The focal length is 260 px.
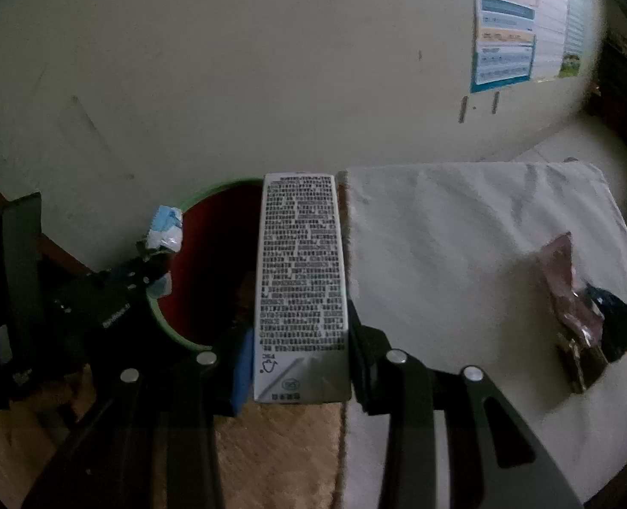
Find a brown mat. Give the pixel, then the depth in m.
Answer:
(282, 456), 0.161 m

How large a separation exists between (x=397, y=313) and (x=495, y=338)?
0.365ft

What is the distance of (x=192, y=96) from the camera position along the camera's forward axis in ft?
1.01

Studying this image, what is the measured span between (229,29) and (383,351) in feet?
1.32

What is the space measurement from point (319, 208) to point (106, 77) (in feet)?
1.23

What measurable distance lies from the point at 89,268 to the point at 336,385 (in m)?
0.62

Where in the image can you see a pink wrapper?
(564, 281)

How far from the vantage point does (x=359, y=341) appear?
0.09 metres

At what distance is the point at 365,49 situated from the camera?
346mm

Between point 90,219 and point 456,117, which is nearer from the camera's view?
point 90,219

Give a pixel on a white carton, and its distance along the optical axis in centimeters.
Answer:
(301, 281), 10.6 centimeters

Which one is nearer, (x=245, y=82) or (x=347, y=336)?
(x=347, y=336)

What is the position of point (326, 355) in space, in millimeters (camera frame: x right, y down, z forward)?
(5, 38, 95)

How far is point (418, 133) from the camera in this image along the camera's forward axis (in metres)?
0.55

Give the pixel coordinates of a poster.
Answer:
(513,29)

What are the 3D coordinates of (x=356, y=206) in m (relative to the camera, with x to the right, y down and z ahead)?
(0.053, -0.058, 0.316)

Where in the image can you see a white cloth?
(453,238)

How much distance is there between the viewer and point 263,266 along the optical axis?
0.357 ft

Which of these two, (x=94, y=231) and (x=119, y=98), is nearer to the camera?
(x=119, y=98)

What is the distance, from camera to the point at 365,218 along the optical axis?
30.6 cm

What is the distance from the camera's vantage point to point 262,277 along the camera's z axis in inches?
4.21

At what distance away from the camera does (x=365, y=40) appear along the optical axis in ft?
1.08
